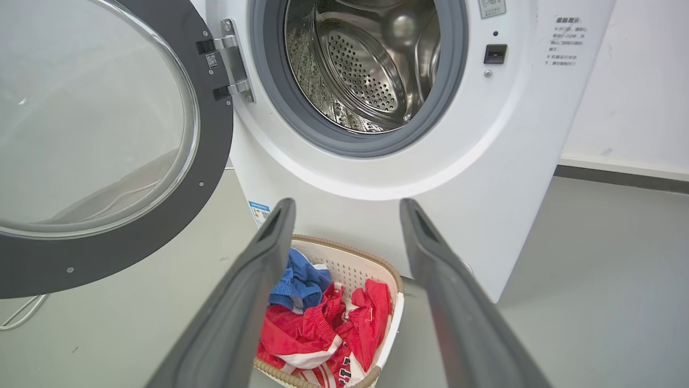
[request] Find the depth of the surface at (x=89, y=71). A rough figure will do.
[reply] approx. 34 cm
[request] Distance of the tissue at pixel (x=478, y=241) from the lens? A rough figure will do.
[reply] no tissue in this image
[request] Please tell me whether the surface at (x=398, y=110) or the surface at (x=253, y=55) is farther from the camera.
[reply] the surface at (x=398, y=110)
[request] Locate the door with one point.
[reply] (x=210, y=134)
